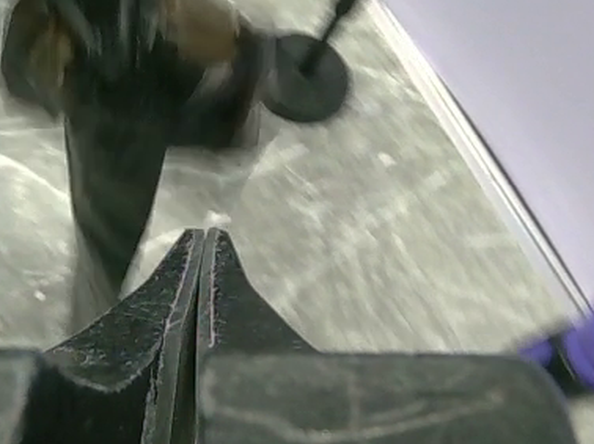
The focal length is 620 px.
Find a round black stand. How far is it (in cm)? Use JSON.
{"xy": [307, 87], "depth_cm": 62.8}
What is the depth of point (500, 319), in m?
0.578
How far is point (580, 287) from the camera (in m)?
0.630
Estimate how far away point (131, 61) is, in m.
0.224
